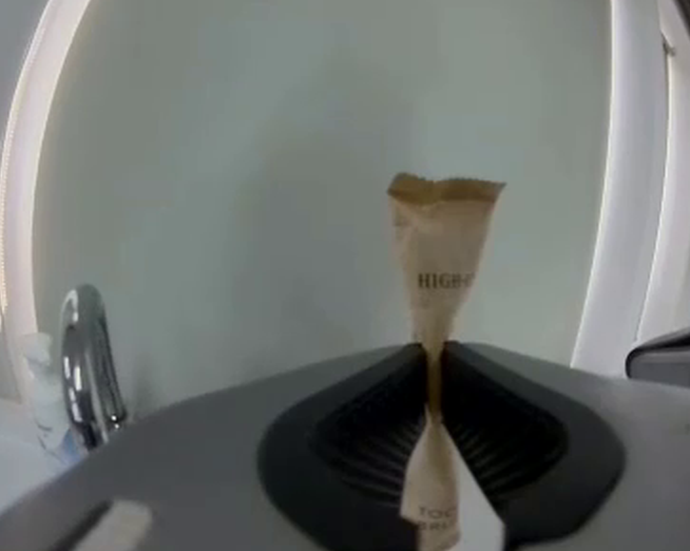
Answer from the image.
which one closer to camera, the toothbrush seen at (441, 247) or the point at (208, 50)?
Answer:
the toothbrush seen at (441, 247)
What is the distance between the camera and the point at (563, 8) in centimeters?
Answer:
46.5 centimetres
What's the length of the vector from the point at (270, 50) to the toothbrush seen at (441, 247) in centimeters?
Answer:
44.1 centimetres
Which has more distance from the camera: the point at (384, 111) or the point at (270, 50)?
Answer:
the point at (384, 111)
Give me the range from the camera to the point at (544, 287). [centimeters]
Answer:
72.9 centimetres
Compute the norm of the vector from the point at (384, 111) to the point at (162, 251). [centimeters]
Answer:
41.0 centimetres
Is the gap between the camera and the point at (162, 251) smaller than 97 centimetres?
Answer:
yes
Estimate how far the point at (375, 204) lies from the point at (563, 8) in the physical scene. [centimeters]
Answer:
92.2 centimetres
